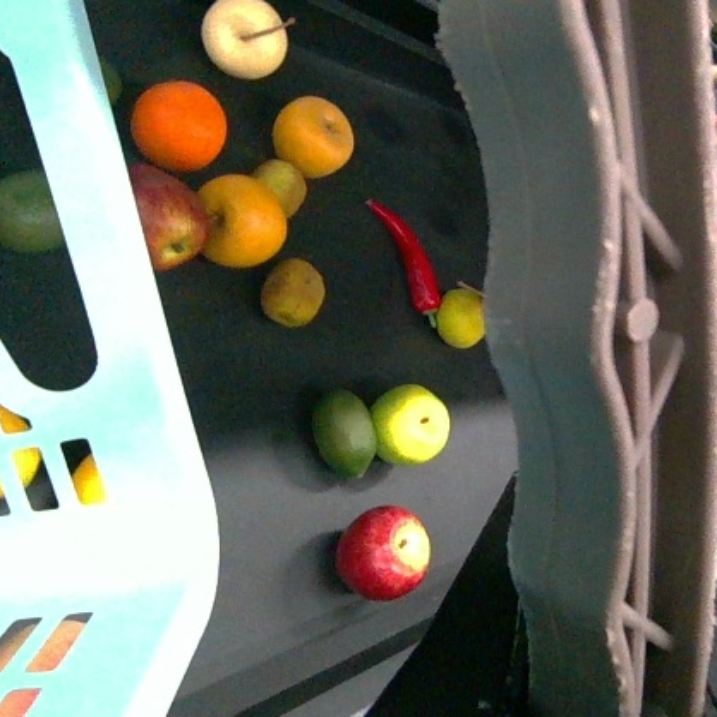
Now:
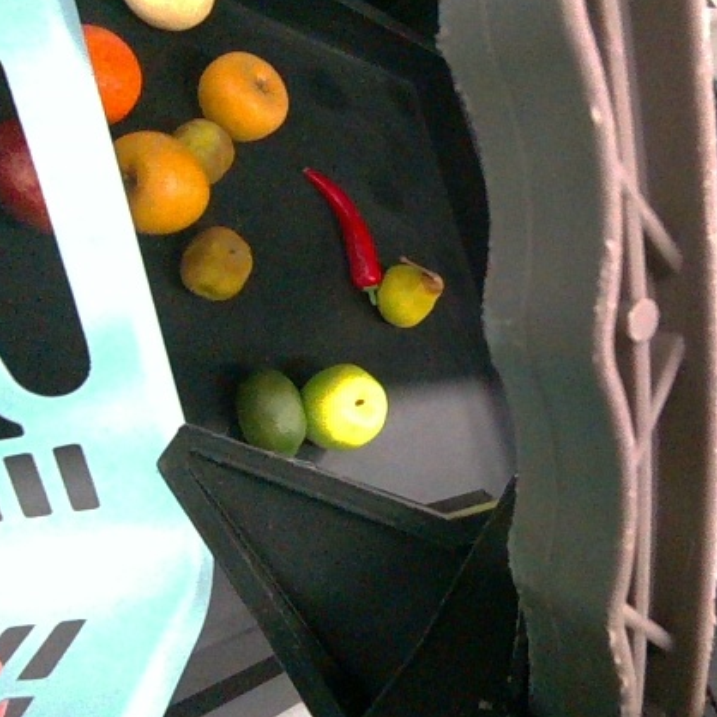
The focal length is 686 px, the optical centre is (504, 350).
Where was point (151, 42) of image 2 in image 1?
[234, 91]
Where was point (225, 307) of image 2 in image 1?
[301, 333]
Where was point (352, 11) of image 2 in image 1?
[409, 51]
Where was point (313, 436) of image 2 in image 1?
[382, 453]
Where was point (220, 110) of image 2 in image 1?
[293, 150]
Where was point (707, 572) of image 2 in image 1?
on the gripper
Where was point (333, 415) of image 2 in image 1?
[400, 433]
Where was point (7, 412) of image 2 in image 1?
moved
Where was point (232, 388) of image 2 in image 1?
[309, 408]
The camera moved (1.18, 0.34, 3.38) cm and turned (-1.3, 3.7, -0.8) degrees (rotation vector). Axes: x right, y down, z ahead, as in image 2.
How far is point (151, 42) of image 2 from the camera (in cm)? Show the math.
Same point in image 1: (234, 91)
Lens distortion: small
With the camera's turn undone = (234, 91) rotated by (1.3, -3.7, 0.8) degrees = (183, 61)
Disparity in x = 183 − 151 = 32 px
Pixels from centre = 183 − 504 = -321 px
Depth = (focal length × move right − pixels from centre × move ahead) / disparity = (686 × 1.18 − (-321) × 3.38) / 32 = (809.48 − (-1084.98)) / 32 = 1894.46 / 32 = 59.2 cm
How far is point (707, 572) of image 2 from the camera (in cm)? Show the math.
Same point in image 1: it moves with the camera, so can't triangulate
Estimated depth ≈ 6.5 cm
